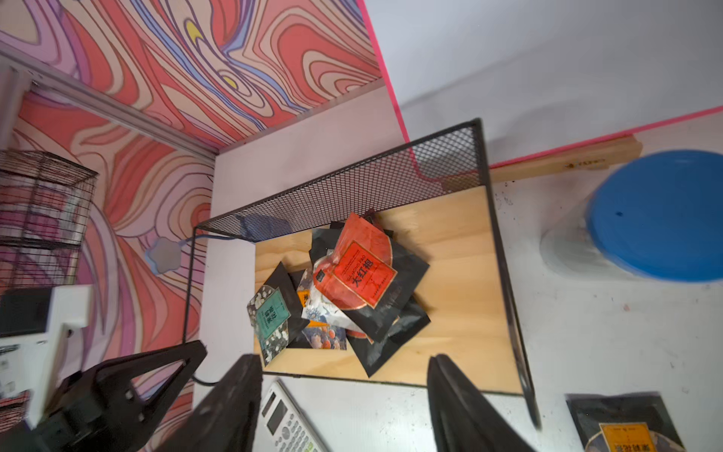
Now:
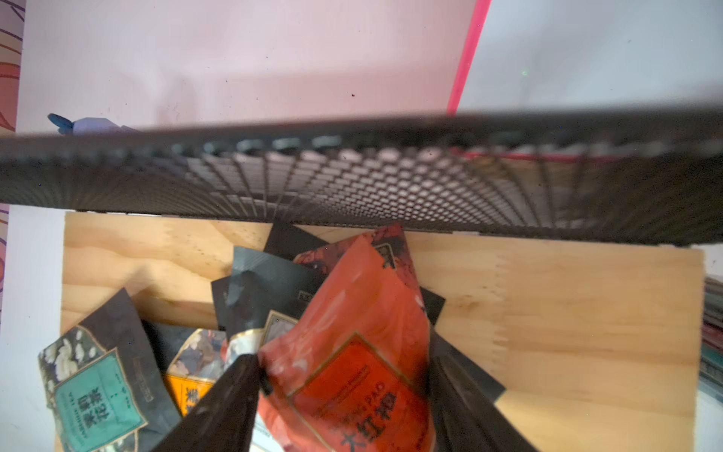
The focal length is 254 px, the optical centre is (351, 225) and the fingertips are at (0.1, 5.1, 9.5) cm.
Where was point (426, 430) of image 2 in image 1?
[387, 274]
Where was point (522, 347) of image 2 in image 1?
[428, 242]
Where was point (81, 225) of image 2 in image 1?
[261, 246]
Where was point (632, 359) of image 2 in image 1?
[469, 234]
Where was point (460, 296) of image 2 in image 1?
[401, 229]
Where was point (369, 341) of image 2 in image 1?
[358, 241]
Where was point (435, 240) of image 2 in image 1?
[389, 212]
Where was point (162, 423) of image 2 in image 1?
[296, 313]
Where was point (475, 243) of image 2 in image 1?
[404, 208]
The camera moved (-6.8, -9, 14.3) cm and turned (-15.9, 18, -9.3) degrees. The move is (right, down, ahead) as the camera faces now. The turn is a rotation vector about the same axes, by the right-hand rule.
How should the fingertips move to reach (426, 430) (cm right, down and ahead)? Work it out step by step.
In image 1: (387, 274)
Lens distortion: small
Corrected for the turn = (387, 274) rotated by (15.9, -18, 9.3) degrees = (304, 201)
Parallax in y = 201 - 430 = -229 px
Pixels from centre = 201 - 225 = -24 px
Depth = (focal length · move down - pixels from centre · move ahead) / parallax = (254 · (-9) - (-24) · 14.3) / (-229) = (-2286 - (-343.2)) / (-229) = -1942.8 / (-229) = 8.5 cm
Right of the camera ≈ 2.5 cm
Down from the camera ≈ 6.4 cm
Offset = (right, down, depth) - fingertips = (2.5, 6.4, 8.5) - (0.1, 5.1, 9.5) = (2.4, 1.3, -1.0) cm
Between the fingers? maybe
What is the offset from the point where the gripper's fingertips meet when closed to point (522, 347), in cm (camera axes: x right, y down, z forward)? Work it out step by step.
In image 1: (428, 242)
Lens distortion: small
Corrected for the turn = (428, 242) rotated by (15.9, -18, 9.3) degrees = (348, 177)
Parallax in x = 348 - 522 = -174 px
Pixels from centre = 348 - 351 = -3 px
Depth = (focal length · move right - pixels from centre · move ahead) / parallax = (254 · (-6.8) - (-3) · 14.3) / (-174) = (-1727.2 - (-42.9)) / (-174) = -1684.3 / (-174) = 9.7 cm
Right of the camera ≈ 6.6 cm
Down from the camera ≈ 4.3 cm
Offset = (right, down, depth) - fingertips = (6.6, 4.3, 9.7) - (0.1, 5.1, 9.5) = (6.5, -0.8, 0.2) cm
Between the fingers? no
